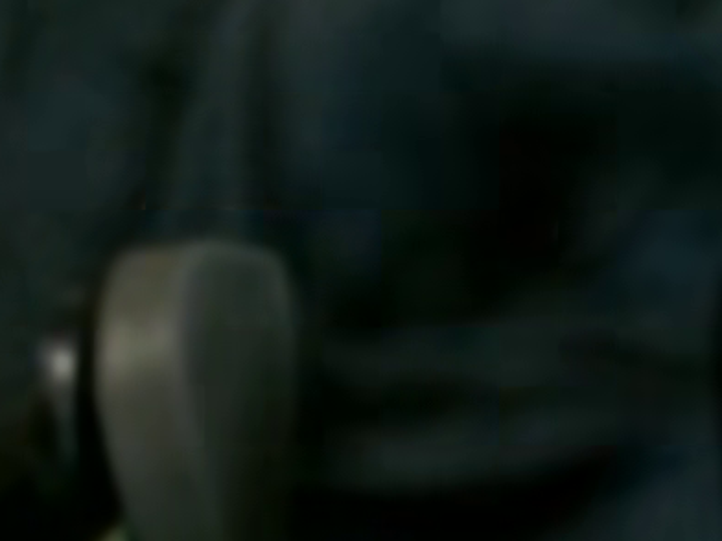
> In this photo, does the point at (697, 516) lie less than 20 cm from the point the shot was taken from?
yes
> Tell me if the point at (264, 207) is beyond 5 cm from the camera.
yes
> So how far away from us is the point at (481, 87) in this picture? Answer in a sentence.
The range from the camera to the point at (481, 87) is 12.5 cm.
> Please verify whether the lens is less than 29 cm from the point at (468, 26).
yes
